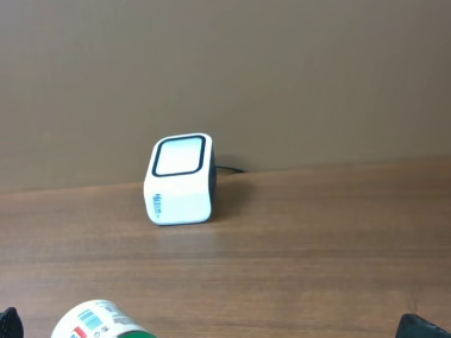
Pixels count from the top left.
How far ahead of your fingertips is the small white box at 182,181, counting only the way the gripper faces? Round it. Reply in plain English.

The approach depth from the fingertips to the small white box at 182,181 is about 39cm.

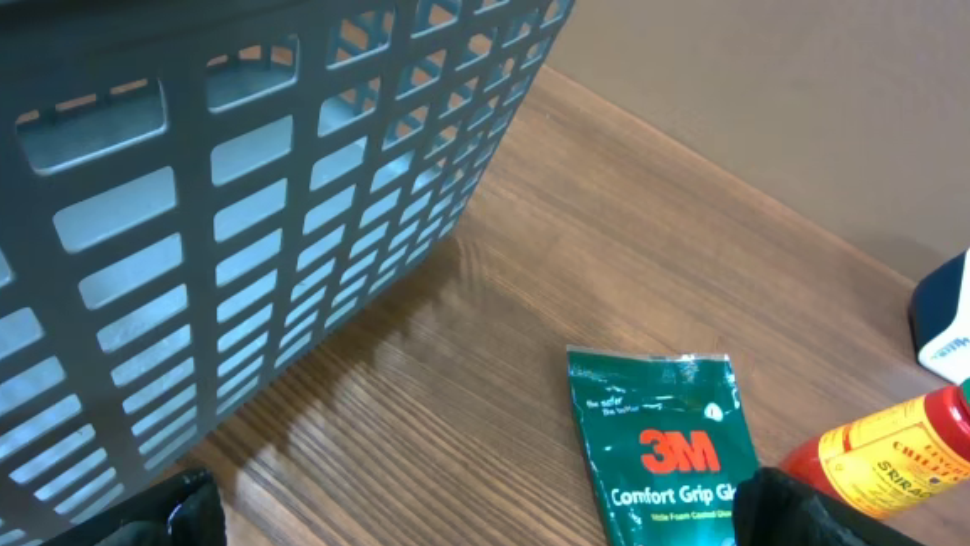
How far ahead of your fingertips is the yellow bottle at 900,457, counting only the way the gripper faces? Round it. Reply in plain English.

The approach depth from the fingertips to the yellow bottle at 900,457 is about 18cm.

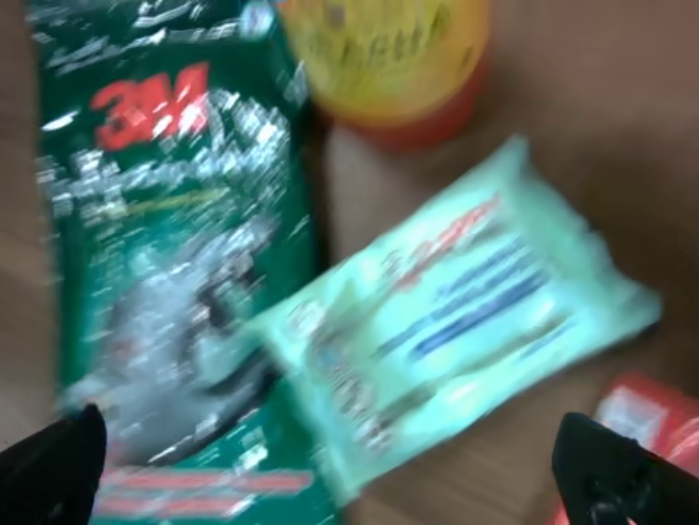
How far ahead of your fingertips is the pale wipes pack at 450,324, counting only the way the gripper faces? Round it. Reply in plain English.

The approach depth from the fingertips to the pale wipes pack at 450,324 is about 6cm.

